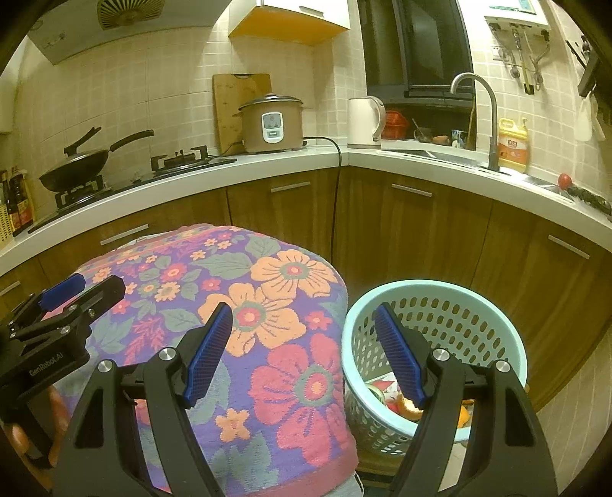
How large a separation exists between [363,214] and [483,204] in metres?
0.44

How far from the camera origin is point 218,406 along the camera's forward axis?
0.475 ft

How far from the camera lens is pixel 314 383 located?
164 millimetres

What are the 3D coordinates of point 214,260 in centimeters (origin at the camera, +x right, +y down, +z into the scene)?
(-14.1, 1.8, 34.5)

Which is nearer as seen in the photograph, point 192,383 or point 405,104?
point 192,383

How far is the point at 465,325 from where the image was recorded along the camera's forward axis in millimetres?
319

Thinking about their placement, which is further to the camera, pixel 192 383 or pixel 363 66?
pixel 363 66

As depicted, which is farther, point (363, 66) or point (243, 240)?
point (363, 66)

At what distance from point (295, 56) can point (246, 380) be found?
1.52 meters

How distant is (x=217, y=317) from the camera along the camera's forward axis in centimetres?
9.9

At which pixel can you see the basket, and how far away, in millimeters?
(495,312), 267 millimeters

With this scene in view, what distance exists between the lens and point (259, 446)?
0.12 m

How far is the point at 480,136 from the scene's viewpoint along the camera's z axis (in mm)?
778

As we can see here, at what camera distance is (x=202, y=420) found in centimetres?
13.1

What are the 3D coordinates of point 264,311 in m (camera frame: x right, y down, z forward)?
(-0.044, 0.067, 0.242)

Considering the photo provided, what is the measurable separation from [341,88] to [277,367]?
54.34 inches

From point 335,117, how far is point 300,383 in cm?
131.9

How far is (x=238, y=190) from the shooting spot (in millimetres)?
615
